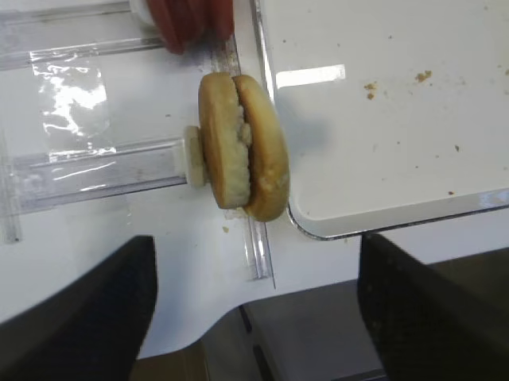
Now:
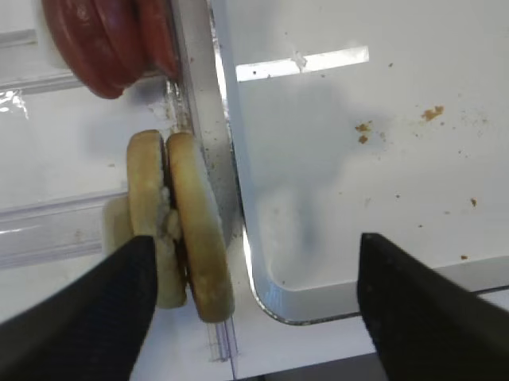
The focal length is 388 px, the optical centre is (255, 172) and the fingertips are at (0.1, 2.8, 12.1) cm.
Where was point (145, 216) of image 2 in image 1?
[228, 123]
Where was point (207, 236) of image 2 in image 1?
[276, 138]
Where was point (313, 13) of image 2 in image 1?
out of view
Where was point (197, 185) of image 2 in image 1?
[266, 103]
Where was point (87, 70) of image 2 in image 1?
[170, 24]
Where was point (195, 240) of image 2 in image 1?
[266, 140]
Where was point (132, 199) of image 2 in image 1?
[217, 112]
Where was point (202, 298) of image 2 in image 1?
[267, 188]
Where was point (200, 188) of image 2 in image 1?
[268, 105]
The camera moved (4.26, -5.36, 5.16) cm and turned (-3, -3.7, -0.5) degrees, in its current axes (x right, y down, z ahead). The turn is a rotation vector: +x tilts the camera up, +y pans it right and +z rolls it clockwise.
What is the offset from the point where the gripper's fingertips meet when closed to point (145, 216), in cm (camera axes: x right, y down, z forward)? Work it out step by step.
Same point in image 1: (228, 123)
Lens distortion: small
Without the rotation = (228, 123) rotated by (3, 3.7, 0.5) degrees = (254, 102)
Disparity in y = 102 − 216 = -114 px
Pixels from centre = 102 − 172 = -70 px
Depth = (focal length × move down − pixels from centre × move ahead) / disparity = (388 × (-5.36) − (-70) × 5.16) / (-114) = (-2079.68 − (-361.2)) / (-114) = -1718.48 / (-114) = 15.1 cm
Right of the camera = (x − centre x) × depth / focal length = (145 − 255) × 15.1 / 388 = -4.3 cm
Down from the camera = (y − centre y) × depth / focal length = (216 − 172) × 15.1 / 388 = 1.7 cm
Offset = (right, down, depth) − fingertips = (-4.3, 1.7, 15.1) − (0.1, 2.8, 12.1) = (-4.4, -1.1, 3.0) cm
Between the fingers? no
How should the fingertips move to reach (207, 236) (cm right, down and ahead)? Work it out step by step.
Same point in image 1: (276, 138)
Lens distortion: small
Without the rotation = (276, 138) rotated by (3, 3.7, 0.5) degrees = (302, 117)
Disparity in y = 117 − 236 = -119 px
Pixels from centre = 117 − 172 = -55 px
Depth = (focal length × move down − pixels from centre × move ahead) / disparity = (388 × (-5.36) − (-55) × 5.16) / (-119) = (-2079.68 − (-283.8)) / (-119) = -1795.88 / (-119) = 15.1 cm
Right of the camera = (x − centre x) × depth / focal length = (207 − 255) × 15.1 / 388 = -1.9 cm
Down from the camera = (y − centre y) × depth / focal length = (236 − 172) × 15.1 / 388 = 2.5 cm
Offset = (right, down, depth) − fingertips = (-1.9, 2.5, 15.1) − (0.1, 2.8, 12.1) = (-2.0, -0.3, 3.0) cm
Between the fingers? no
